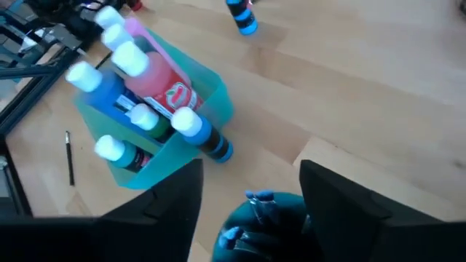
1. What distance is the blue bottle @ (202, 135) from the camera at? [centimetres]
26.4 centimeters
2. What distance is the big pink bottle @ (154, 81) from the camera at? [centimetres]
24.4 centimeters
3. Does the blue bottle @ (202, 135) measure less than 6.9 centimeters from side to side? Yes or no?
yes
